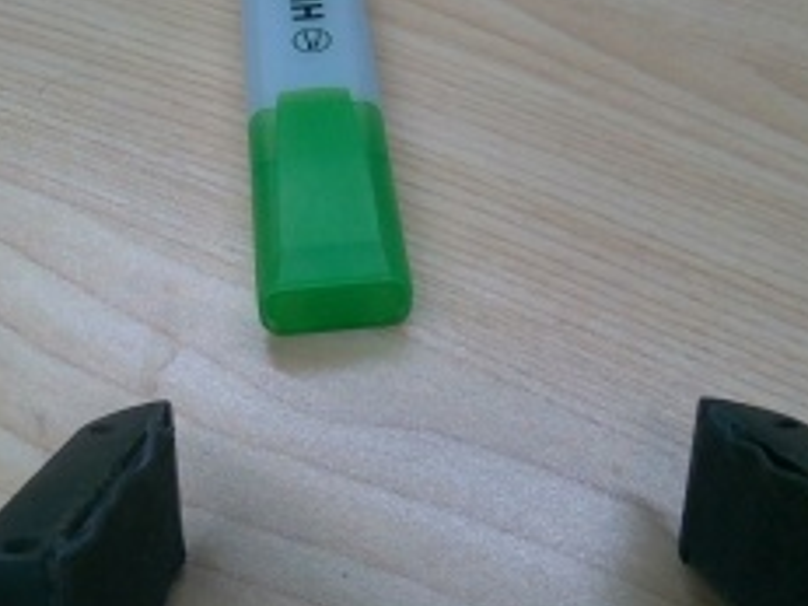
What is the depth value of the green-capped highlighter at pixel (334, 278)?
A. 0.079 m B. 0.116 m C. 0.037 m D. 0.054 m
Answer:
B.
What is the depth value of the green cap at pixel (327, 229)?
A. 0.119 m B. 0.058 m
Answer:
A.
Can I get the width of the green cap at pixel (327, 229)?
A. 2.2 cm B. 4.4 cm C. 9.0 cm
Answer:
A.
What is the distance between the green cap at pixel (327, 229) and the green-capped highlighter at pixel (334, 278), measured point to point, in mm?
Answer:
9 mm
